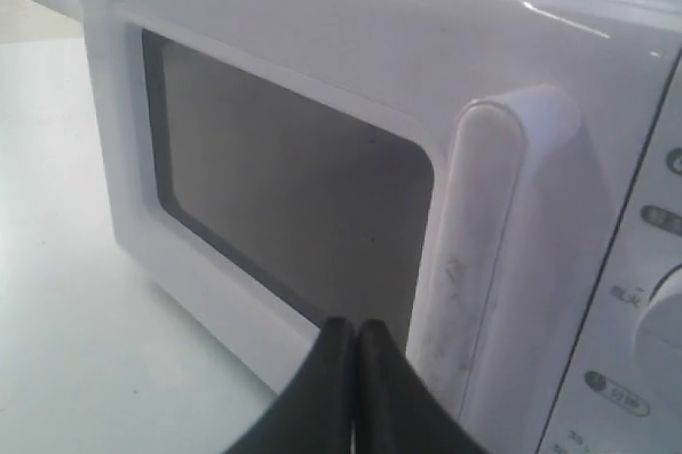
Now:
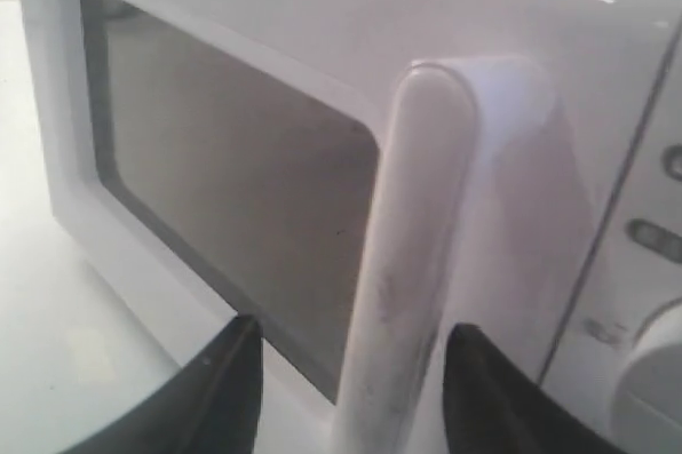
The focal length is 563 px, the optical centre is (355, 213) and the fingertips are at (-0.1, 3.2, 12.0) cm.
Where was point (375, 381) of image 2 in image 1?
[447, 346]
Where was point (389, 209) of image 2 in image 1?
[454, 214]
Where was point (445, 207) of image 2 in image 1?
[502, 210]
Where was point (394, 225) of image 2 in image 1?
[459, 225]
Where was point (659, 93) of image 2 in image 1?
[661, 109]
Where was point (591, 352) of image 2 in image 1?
[617, 311]
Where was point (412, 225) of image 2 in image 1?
[475, 224]
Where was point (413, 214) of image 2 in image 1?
[475, 215]
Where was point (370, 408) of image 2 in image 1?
[443, 369]
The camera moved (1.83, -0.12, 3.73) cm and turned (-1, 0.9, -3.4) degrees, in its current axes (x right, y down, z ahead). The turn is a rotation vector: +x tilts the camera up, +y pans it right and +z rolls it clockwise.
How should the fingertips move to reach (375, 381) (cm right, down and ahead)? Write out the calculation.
Match in image 1: (447, 346)
Lens distortion: small
With the camera's turn undone = (447, 346) rotated by (1, -0.9, 3.4) degrees = (430, 340)
Shift in x = 430 - 375 = 55 px
Pixels from centre = 430 - 355 = 75 px
Depth = (focal length * move right - pixels from centre * move ahead) / shift = (563 * 1.83 - 75 * 3.73) / 55 = (1030.29 - 279.75) / 55 = 750.54 / 55 = 13.6 cm
Right of the camera = (x - centre x) * depth / focal length = (375 - 355) * 13.6 / 563 = 0.5 cm
Down from the camera = (y - centre y) * depth / focal length = (381 - 213) * 13.6 / 563 = 4.1 cm
Offset = (right, down, depth) - fingertips = (0.5, 4.1, 13.6) - (-0.1, 3.2, 12.0) = (0.6, 0.9, 1.6) cm
Would the fingertips close on that exact spot? maybe
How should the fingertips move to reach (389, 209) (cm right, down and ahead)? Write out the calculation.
Match in image 1: (454, 214)
Lens distortion: small
With the camera's turn undone = (454, 214) rotated by (1, -0.9, 3.4) degrees = (445, 210)
Shift in x = 445 - 389 = 56 px
Pixels from centre = 445 - 355 = 90 px
Depth = (focal length * move right - pixels from centre * move ahead) / shift = (563 * 1.83 - 90 * 3.73) / 56 = (1030.29 - 335.7) / 56 = 694.59 / 56 = 12.4 cm
Right of the camera = (x - centre x) * depth / focal length = (389 - 355) * 12.4 / 563 = 0.7 cm
Down from the camera = (y - centre y) * depth / focal length = (209 - 213) * 12.4 / 563 = -0.1 cm
Offset = (right, down, depth) - fingertips = (0.7, -0.1, 12.4) - (-0.1, 3.2, 12.0) = (0.8, -3.3, 0.4) cm
Would the fingertips close on that exact spot? no
